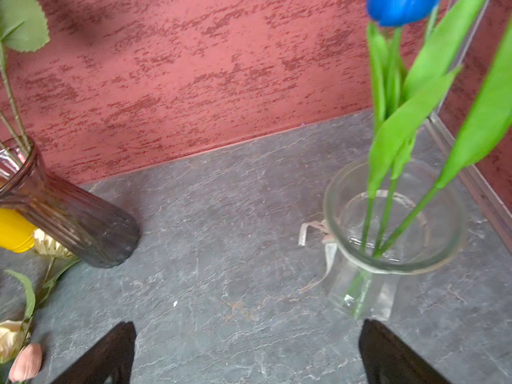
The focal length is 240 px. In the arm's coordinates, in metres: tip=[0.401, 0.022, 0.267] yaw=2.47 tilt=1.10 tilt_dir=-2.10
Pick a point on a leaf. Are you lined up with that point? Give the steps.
Leaf: at (483, 129)
Spot straight below the gripper: (300, 368)
Gap right in the image ≈ 0.136 m
Gap up in the image ≈ 0.099 m
Image right, in the arm's axes = (cos(yaw), sin(yaw)) = (cos(2.47), sin(2.47)) = (-0.783, 0.622)
Image up, in the arm's axes = (-sin(yaw), cos(yaw)) = (-0.622, -0.783)
Move = gap right · image right + gap up · image up = 0.136 · (-0.783, 0.622) + 0.099 · (-0.622, -0.783) = (-0.168, 0.007) m
Target = tip + move = (0.401, 0.022) + (-0.168, 0.007) = (0.233, 0.029) m
Length of the move = √((-0.168)² + 0.007²) = 0.168 m
Lined up (within 0.02 m)? 0.168 ≥ 0.02, so no
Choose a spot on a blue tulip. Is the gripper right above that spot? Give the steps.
Blue tulip: at (399, 5)
Spot straight below the gripper: (300, 368)
Gap right in the image ≈ 0.094 m
Gap up in the image ≈ 0.142 m
Image right, in the arm's axes = (cos(yaw), sin(yaw)) = (cos(2.47), sin(2.47)) = (-0.783, 0.622)
Image up, in the arm's axes = (-sin(yaw), cos(yaw)) = (-0.622, -0.783)
Move = gap right · image right + gap up · image up = 0.094 · (-0.783, 0.622) + 0.142 · (-0.622, -0.783) = (-0.162, -0.053) m
Target = tip + move = (0.401, 0.022) + (-0.162, -0.053) = (0.239, -0.031) m
Length of the move = √((-0.162)² + (-0.053)²) = 0.170 m
Lined up (within 0.02 m)? 0.170 ≥ 0.02, so no
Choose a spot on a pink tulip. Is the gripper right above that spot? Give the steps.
Pink tulip: at (25, 367)
Spot straight below the gripper: (300, 368)
Gap right in the image ≈ -0.390 m
Gap up in the image ≈ 0.000 m
Image right, in the arm's axes = (cos(yaw), sin(yaw)) = (cos(2.47), sin(2.47)) = (-0.783, 0.622)
Image up, in the arm's axes = (-sin(yaw), cos(yaw)) = (-0.622, -0.783)
Move = gap right · image right + gap up · image up = -0.390 · (-0.783, 0.622) + 0.000 · (-0.622, -0.783) = (0.305, -0.243) m
Target = tip + move = (0.401, 0.022) + (0.305, -0.243) = (0.706, -0.221) m
Length of the move = √(0.305² + (-0.243)²) = 0.390 m
Lined up (within 0.02 m)? 0.390 ≥ 0.02, so no
